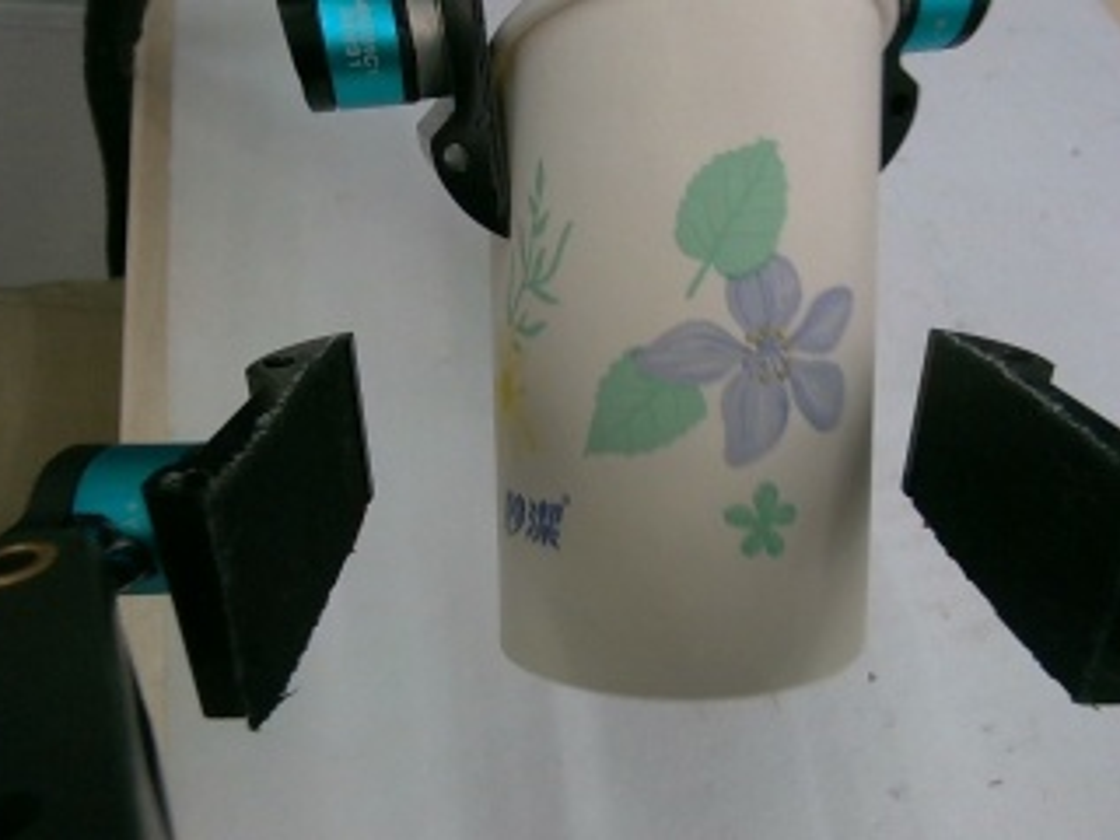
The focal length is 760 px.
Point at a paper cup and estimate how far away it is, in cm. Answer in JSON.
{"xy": [684, 274], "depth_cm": 8.1}
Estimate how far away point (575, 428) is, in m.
0.094
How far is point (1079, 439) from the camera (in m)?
0.068
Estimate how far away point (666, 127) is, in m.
0.081
